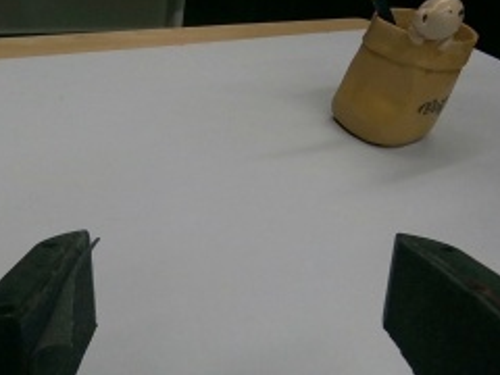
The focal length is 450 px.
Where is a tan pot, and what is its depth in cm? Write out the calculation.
Location: (398, 80)
Endpoints: (357, 53), (446, 98)
Apparent span = sqrt((446 - 357)^2 + (98 - 53)^2) = 100 px
True span ≈ 7.1 cm
Depth = focal length * true span / apparent span = 450 * 7.1 / 100 = 31.9 cm
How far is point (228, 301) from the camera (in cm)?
20.8
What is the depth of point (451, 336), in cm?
7.9
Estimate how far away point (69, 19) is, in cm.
157.5
